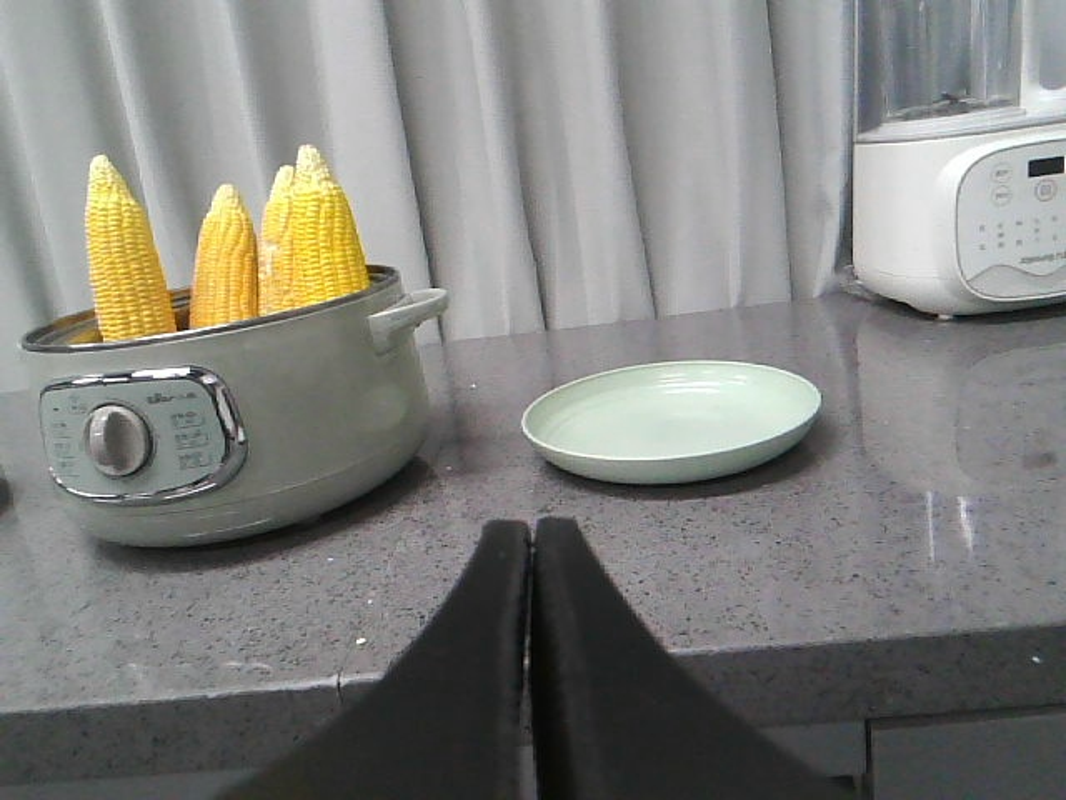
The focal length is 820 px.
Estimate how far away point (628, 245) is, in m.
0.942
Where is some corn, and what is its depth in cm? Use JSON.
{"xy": [127, 279], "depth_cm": 56.9}
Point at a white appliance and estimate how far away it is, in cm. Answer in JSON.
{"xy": [960, 95], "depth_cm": 80.8}
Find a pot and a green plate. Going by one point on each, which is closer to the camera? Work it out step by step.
Pot: pixel (239, 429), depth ≈ 46.1 cm
Green plate: pixel (672, 420), depth ≈ 59.3 cm
Depths: 46.1 < 59.3
Answer: pot
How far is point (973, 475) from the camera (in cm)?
46.8
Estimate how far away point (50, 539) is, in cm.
55.9
